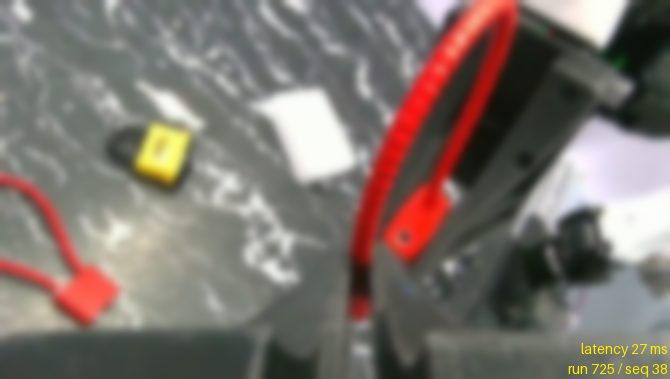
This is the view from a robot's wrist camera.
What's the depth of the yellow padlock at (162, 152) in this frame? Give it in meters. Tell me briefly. Maybe 0.420 m.
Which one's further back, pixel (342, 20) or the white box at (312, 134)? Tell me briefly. Pixel (342, 20) sits farther back.
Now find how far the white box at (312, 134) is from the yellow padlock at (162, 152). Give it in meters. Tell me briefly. I get 0.164 m.
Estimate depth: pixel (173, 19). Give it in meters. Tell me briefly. Roughly 0.515 m from the viewpoint.
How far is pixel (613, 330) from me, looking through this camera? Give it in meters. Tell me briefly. It's 0.704 m away.
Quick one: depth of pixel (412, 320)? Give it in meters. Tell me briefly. Roughly 0.080 m.
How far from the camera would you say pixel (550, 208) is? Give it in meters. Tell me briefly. About 0.744 m from the camera.
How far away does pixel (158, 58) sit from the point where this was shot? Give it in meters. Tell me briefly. About 0.487 m.
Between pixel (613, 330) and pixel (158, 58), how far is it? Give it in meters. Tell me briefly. Just about 0.750 m.
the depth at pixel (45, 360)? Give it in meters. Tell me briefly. Roughly 0.034 m.
